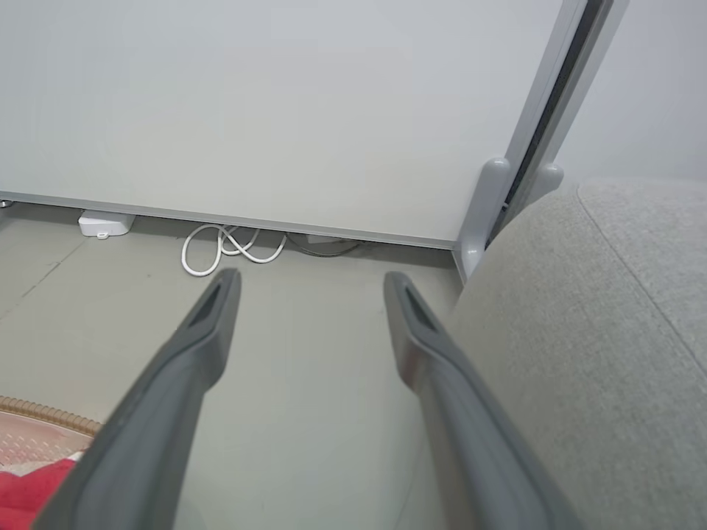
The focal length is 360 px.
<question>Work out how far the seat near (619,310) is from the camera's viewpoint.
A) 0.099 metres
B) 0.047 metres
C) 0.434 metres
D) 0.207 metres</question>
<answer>D)</answer>
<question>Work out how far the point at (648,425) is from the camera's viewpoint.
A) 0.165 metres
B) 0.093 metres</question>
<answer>A)</answer>
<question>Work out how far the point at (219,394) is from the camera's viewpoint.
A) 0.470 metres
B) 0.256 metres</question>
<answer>A)</answer>
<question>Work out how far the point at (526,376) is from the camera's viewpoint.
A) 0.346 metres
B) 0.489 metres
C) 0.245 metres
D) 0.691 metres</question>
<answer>C)</answer>
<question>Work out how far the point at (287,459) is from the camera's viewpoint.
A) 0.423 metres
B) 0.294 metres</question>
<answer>A)</answer>
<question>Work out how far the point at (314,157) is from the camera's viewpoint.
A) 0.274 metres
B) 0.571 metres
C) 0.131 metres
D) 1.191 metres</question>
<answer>B)</answer>
